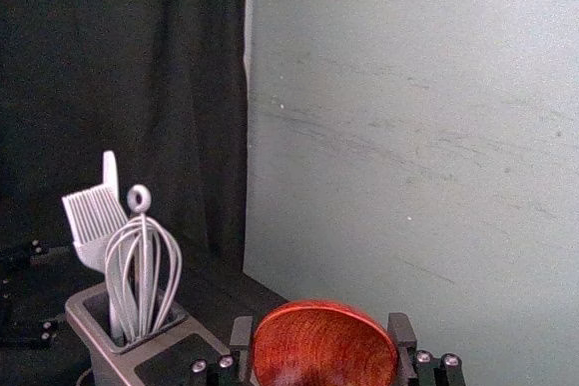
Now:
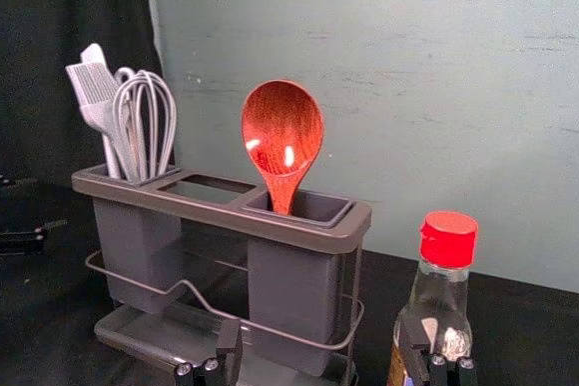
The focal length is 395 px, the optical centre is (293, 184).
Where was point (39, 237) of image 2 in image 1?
[45, 336]
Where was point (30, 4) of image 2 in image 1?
[126, 19]
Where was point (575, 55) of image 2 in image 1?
out of view
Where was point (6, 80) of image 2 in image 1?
[96, 91]
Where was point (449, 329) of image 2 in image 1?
out of view
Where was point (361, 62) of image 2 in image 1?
[466, 124]
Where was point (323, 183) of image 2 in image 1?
[396, 245]
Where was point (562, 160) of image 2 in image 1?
out of view
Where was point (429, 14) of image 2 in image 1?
[569, 83]
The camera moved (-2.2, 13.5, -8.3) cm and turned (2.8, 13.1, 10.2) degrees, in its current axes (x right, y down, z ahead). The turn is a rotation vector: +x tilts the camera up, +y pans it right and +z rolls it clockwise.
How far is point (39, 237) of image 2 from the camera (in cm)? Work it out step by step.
Same point in image 1: (45, 336)
Lens distortion: small
With the camera's turn undone = (45, 336) rotated by (-2.8, -13.1, -10.2) degrees = (-71, 451)
Shift in y = 451 - 237 = 214 px
Pixels from centre = 451 - 184 = 267 px
Depth = (focal length * move down - pixels from centre * move ahead) / shift = (395 * 13.5 - 267 * (-8.3)) / 214 = (5332.5 - (-2216.1)) / 214 = 7548.6 / 214 = 35.3 cm
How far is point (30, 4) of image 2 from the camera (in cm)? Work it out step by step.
Same point in image 1: (126, 19)
Lens distortion: small
With the camera's turn undone = (126, 19) rotated by (-2.8, -13.1, -10.2) degrees = (-19, 64)
Shift in y = 64 - 4 = 60 px
Pixels from centre = 64 - 184 = -120 px
Depth = (focal length * move down - pixels from centre * move ahead) / shift = (395 * 13.5 - (-120) * (-8.3)) / 60 = (5332.5 - 996) / 60 = 4336.5 / 60 = 72.3 cm
